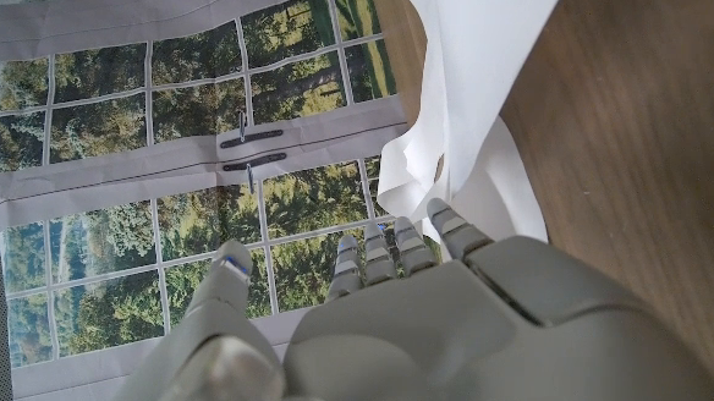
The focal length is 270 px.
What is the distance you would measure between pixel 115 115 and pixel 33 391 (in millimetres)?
482

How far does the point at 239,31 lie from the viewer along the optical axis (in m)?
0.58

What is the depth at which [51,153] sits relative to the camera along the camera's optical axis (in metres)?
0.50

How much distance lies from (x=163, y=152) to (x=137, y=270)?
0.690ft

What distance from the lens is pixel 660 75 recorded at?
10.6 centimetres

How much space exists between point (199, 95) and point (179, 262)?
1.018 ft

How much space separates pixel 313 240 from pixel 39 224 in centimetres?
51.0

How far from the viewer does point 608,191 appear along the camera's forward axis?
0.14m

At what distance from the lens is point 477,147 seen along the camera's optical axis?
14.2 cm

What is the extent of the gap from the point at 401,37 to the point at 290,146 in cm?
25.6

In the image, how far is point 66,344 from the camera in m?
0.45

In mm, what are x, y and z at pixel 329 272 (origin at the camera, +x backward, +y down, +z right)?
(-484, 119, -50)

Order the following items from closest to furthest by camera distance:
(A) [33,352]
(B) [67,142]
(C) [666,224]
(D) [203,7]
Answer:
(C) [666,224], (A) [33,352], (B) [67,142], (D) [203,7]

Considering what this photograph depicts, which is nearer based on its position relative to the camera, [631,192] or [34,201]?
[631,192]

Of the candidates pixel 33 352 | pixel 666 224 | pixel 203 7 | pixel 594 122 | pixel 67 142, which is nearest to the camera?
pixel 666 224

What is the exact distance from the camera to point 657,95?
10.9cm

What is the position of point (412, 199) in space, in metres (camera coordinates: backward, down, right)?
(-0.483, 0.000, 0.096)

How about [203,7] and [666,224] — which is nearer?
[666,224]

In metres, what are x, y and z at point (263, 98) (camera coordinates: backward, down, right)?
(-0.551, -0.189, -0.191)

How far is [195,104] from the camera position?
1.790 ft

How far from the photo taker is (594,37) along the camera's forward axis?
0.419ft

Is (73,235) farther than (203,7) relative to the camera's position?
No

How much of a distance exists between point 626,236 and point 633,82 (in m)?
0.06
